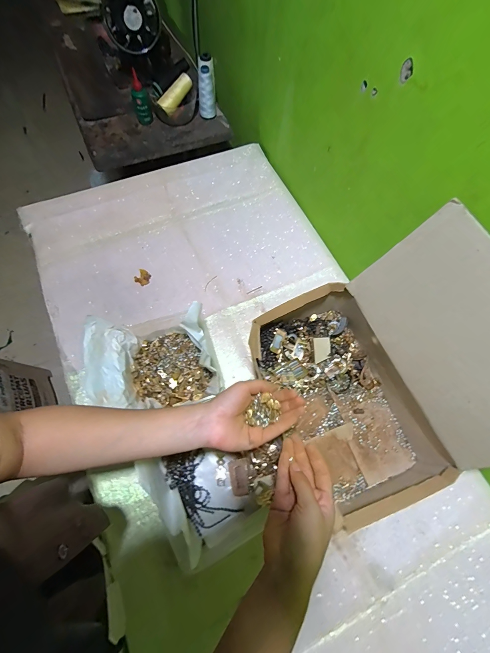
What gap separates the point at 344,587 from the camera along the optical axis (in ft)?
1.416

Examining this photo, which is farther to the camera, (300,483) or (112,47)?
(112,47)

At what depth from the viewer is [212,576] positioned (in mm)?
441

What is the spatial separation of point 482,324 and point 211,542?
48.6 centimetres

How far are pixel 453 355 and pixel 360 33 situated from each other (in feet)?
1.517

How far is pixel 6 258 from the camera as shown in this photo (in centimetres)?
139.9

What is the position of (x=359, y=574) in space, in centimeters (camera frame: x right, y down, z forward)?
(17.3, 37.4, 43.9)

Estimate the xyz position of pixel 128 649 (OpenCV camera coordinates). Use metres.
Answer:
(-0.157, 0.434, 0.390)

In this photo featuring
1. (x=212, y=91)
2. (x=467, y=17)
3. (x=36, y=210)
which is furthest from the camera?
(x=212, y=91)

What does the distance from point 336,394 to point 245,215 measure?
0.456 m

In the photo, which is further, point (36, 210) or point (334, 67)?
point (36, 210)

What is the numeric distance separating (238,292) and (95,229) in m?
0.355

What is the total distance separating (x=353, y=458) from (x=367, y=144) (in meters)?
0.521

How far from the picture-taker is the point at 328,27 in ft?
1.437

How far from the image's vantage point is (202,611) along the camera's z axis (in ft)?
1.395

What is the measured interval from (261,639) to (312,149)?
0.735 m

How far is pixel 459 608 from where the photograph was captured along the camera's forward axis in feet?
1.395

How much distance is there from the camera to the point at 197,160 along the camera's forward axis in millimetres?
751

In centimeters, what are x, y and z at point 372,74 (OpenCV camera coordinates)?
(18.0, -35.6, 41.0)

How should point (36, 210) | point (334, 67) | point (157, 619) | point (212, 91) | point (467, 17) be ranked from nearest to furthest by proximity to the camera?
point (467, 17)
point (157, 619)
point (334, 67)
point (36, 210)
point (212, 91)

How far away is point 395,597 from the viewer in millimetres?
432

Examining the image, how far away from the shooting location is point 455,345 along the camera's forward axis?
1.305 feet

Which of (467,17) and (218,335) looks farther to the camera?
(218,335)
